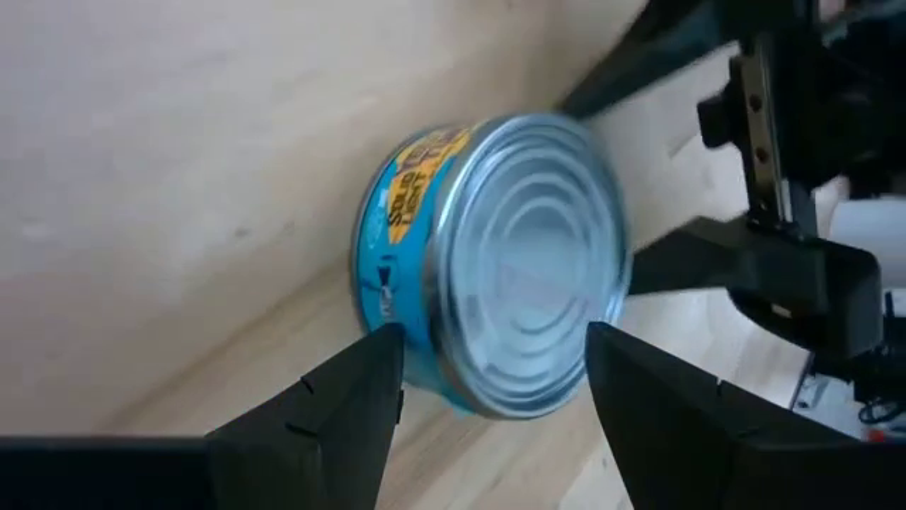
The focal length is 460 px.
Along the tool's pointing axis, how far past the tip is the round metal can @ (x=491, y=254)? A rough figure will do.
0.01 metres
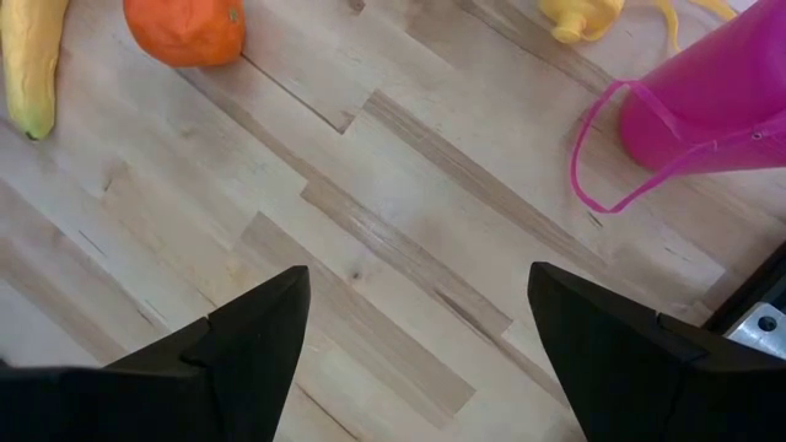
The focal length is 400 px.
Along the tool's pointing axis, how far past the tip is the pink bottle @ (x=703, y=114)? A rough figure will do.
0.08 metres
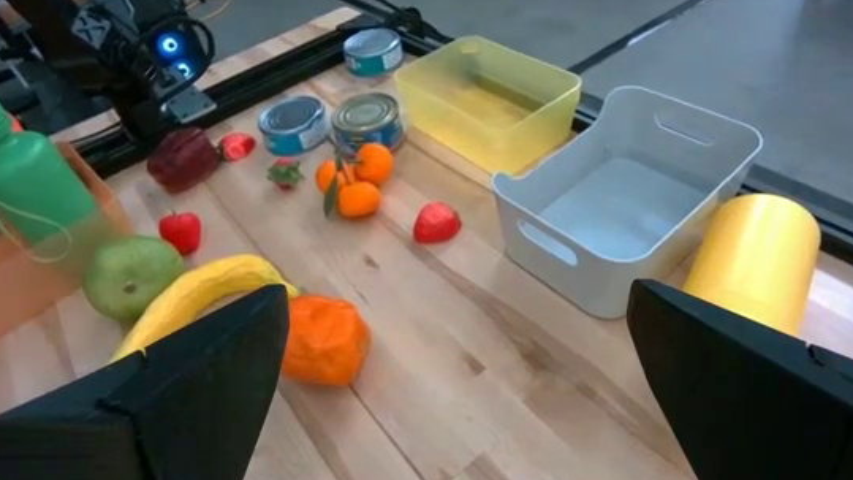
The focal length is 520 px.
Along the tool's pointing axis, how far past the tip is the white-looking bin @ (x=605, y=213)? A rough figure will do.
0.36 metres
